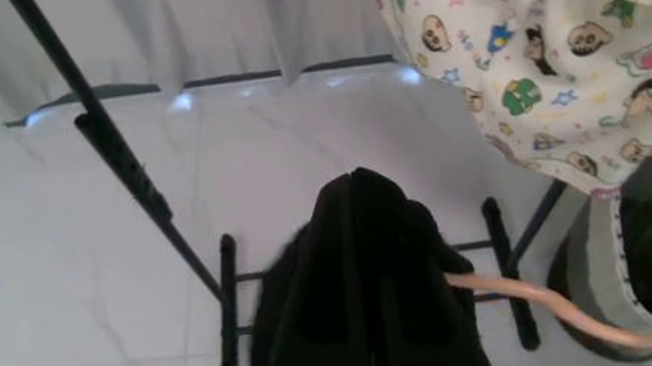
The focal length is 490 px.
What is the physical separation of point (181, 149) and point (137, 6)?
0.432 meters

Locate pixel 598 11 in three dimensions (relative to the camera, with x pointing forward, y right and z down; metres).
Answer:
(0.523, 0.285, -0.180)

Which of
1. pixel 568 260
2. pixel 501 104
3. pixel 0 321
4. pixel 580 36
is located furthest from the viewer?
pixel 0 321

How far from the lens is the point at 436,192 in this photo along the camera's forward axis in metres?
1.396

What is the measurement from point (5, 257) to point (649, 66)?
1.559m

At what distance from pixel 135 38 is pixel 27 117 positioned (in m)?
0.529

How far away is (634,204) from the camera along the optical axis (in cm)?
116.3

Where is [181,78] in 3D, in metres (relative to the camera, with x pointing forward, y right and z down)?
(1.618, -0.476, -0.342)

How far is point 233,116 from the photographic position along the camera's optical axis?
1.601m

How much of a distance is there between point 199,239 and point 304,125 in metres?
0.487

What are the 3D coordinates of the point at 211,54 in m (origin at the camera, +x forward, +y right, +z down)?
(1.615, -0.375, -0.419)

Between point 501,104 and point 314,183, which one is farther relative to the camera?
point 314,183

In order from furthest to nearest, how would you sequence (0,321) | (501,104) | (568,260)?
(0,321) > (568,260) > (501,104)

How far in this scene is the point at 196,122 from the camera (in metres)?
1.600

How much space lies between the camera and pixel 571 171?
723 millimetres

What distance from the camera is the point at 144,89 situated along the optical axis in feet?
5.449

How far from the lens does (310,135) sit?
154.0cm

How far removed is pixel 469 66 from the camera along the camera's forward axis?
2.260 ft

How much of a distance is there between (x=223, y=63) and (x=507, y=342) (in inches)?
47.11

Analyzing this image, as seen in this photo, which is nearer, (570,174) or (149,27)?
(570,174)

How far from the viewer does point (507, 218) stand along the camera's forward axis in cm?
133.1

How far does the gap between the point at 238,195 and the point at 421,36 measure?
87.6 cm
